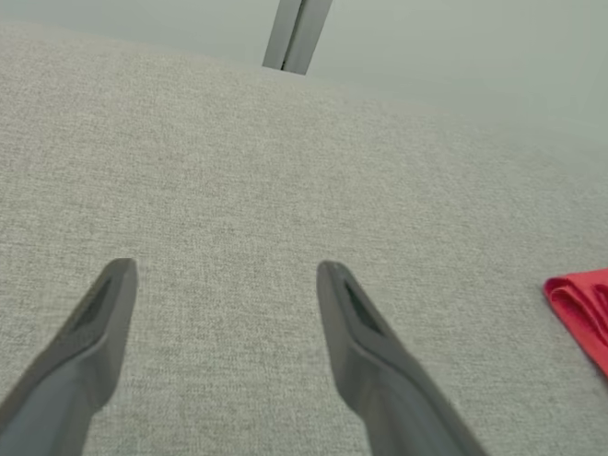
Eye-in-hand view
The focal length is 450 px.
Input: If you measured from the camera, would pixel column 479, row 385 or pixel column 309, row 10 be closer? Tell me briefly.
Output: Pixel column 479, row 385 is in front.
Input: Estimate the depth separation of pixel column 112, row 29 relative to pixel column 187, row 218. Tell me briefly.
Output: Just about 42.3 cm.
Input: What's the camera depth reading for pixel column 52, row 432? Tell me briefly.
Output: 5.9 cm.
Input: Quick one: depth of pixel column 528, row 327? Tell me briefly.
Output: It's about 24.4 cm away.
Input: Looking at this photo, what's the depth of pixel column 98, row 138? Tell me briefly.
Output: I'd estimate 23.8 cm.
